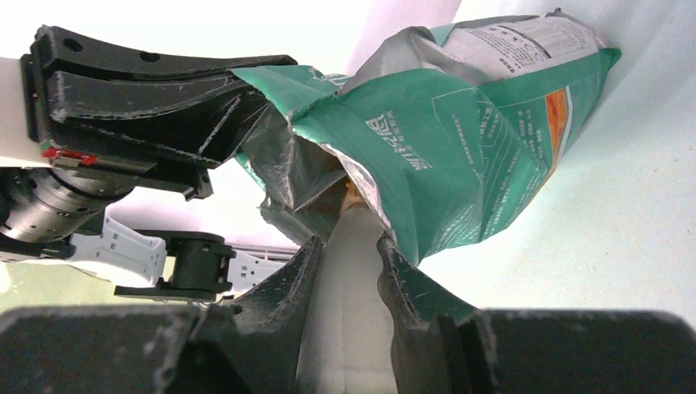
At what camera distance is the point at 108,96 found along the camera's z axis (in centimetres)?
16.8

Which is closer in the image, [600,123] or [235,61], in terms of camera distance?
[235,61]

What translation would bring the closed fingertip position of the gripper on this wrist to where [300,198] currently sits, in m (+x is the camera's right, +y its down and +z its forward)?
(-0.023, -0.018, 0.019)

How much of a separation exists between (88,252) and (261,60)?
0.271 metres

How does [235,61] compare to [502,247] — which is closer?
[235,61]

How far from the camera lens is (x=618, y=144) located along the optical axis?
33.1cm

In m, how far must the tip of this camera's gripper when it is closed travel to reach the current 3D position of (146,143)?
0.128

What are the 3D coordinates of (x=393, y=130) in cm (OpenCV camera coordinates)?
(1.9, -3.0, 16.0)

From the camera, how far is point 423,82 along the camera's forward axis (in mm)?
179

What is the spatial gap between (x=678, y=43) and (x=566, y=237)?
0.193 m

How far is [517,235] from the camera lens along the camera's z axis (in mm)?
431

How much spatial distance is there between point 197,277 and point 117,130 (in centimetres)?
36.1

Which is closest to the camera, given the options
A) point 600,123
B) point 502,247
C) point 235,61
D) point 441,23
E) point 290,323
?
point 290,323

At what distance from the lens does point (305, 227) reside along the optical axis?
16.8 cm

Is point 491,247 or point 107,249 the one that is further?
point 491,247

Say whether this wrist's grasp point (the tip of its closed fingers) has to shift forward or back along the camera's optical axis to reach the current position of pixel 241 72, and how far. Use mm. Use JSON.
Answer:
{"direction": "forward", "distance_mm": 26}

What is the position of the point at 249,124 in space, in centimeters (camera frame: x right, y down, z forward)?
(-6.6, -4.7, 22.8)

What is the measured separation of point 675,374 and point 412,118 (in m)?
0.147

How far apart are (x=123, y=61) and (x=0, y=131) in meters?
0.062

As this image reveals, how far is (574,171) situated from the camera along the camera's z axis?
0.371 meters

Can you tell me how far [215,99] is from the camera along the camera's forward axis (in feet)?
0.666

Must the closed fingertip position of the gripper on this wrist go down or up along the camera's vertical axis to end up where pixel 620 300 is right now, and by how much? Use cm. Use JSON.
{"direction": "down", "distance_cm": 7.4}

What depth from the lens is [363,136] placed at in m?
0.149

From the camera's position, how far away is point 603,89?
34.8 cm

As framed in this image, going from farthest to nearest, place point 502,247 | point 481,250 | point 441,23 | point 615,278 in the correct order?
point 441,23 > point 481,250 > point 502,247 > point 615,278

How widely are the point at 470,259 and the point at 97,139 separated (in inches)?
18.26

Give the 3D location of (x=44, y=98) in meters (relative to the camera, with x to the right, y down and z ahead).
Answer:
(-0.139, -0.045, 0.158)
